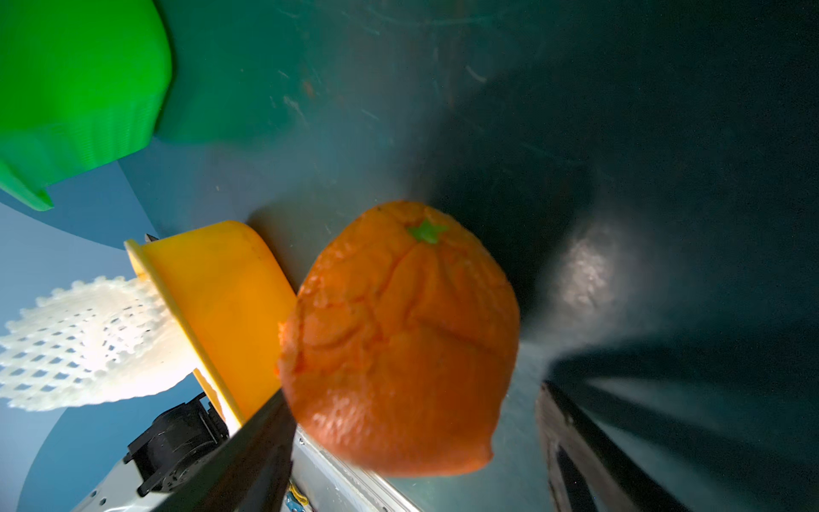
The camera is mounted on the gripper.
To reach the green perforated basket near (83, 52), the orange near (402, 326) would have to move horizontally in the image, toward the left.
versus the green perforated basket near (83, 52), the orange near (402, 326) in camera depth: closer
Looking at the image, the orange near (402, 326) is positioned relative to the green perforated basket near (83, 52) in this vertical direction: down.
